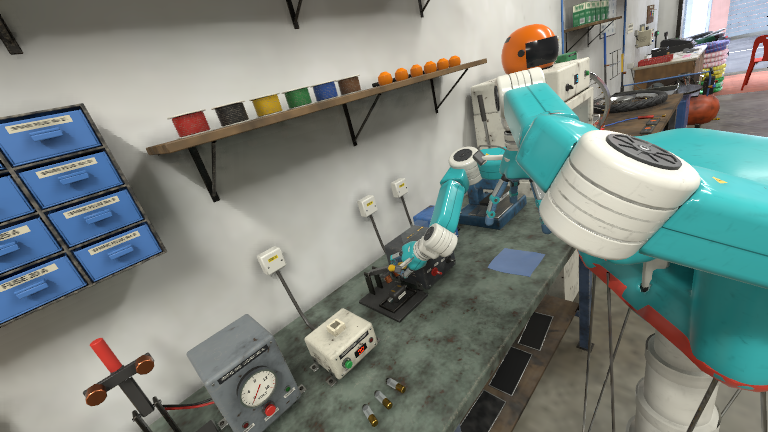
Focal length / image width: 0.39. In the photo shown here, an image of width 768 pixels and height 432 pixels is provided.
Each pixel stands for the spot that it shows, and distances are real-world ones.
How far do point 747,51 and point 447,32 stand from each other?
1215.6 cm

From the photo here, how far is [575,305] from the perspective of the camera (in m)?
1.635

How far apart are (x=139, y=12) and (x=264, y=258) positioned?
0.700 meters

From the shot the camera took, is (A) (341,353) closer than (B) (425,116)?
Yes

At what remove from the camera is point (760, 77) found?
5811 millimetres

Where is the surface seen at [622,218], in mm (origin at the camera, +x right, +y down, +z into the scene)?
(193, 2, 259)

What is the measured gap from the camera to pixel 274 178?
1048mm

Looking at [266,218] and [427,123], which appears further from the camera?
[427,123]

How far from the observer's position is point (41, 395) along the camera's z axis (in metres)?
0.726

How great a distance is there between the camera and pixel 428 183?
5.280ft

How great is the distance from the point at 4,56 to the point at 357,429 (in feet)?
3.472

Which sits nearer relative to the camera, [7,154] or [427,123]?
[7,154]

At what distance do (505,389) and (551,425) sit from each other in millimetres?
314

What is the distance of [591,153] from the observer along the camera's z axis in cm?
26.3

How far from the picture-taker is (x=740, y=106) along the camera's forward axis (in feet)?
15.178

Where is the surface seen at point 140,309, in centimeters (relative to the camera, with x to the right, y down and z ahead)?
(-63.7, 24.4, 83.7)

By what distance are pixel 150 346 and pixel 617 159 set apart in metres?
1.090

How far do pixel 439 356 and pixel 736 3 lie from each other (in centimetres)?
1878.6

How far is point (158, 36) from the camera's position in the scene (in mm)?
797

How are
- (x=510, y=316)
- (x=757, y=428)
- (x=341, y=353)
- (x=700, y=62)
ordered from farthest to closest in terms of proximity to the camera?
(x=700, y=62) > (x=757, y=428) > (x=510, y=316) > (x=341, y=353)

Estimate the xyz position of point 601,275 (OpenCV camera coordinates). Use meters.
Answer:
(0.492, 0.135, 0.724)

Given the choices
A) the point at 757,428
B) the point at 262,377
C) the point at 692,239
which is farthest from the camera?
the point at 757,428

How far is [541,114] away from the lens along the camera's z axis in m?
0.348
